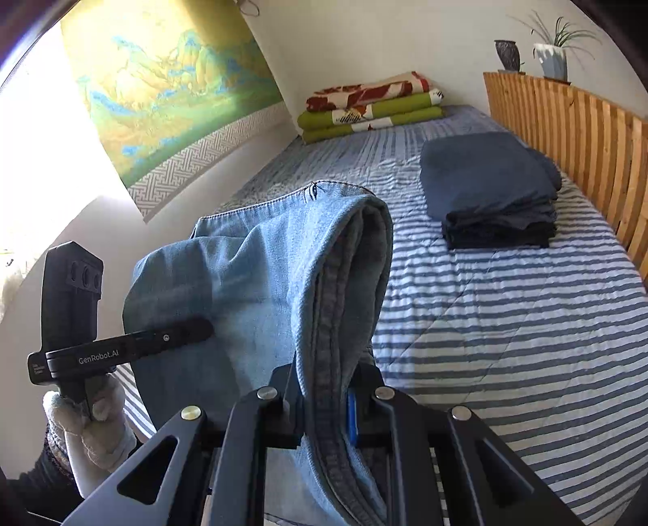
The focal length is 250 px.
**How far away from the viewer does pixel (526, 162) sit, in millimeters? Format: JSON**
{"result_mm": 330}

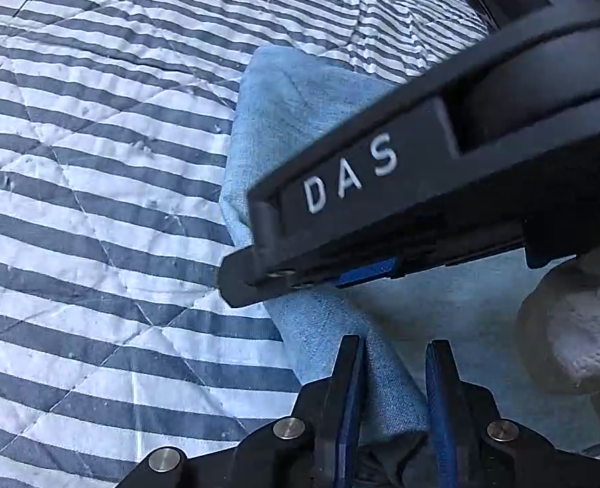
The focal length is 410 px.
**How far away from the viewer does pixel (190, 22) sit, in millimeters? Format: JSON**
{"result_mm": 246}

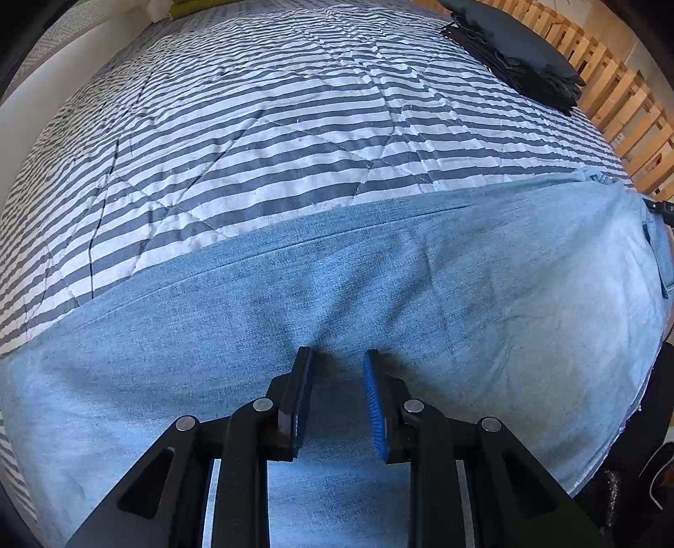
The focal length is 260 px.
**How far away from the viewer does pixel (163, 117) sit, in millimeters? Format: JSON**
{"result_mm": 177}

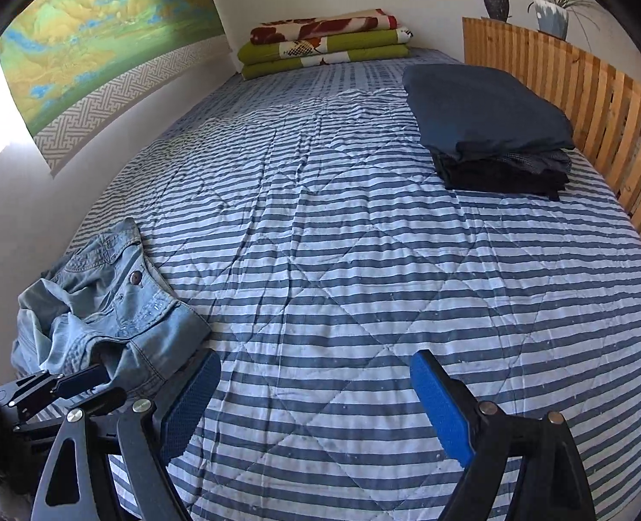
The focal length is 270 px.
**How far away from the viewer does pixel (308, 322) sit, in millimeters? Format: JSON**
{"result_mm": 262}

